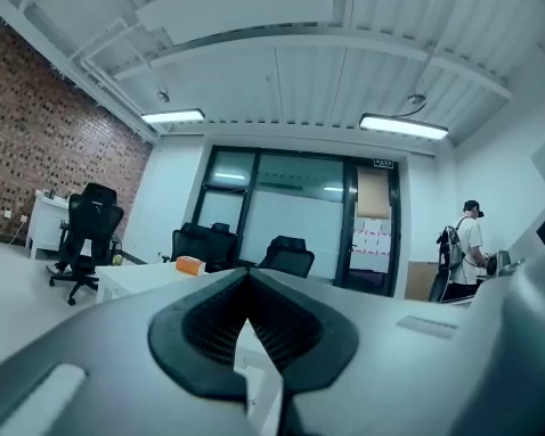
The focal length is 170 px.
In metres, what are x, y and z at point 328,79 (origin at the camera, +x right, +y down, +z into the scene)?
(0.719, -1.562, 1.574)

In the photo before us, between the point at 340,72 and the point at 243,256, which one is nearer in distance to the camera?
the point at 340,72

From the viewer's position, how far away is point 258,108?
2.233 metres

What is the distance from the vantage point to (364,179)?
2732 millimetres

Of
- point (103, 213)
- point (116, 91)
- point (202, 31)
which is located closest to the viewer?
point (202, 31)

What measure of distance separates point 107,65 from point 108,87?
0.356m

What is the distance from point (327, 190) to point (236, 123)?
1.952m

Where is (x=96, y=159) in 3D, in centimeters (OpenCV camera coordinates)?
(-278.4, -82.0, 176.5)

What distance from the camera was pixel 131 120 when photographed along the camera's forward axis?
2104 mm

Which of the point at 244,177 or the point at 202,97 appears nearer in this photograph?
the point at 202,97

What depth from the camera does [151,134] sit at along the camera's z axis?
2.631 meters

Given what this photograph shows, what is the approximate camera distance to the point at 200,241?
6.889ft

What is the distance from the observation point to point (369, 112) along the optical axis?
6.516 feet

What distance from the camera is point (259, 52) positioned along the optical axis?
4.289ft

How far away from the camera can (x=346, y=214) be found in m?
2.691

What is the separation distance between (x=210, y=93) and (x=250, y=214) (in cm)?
201.8

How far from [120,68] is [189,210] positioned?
2531mm
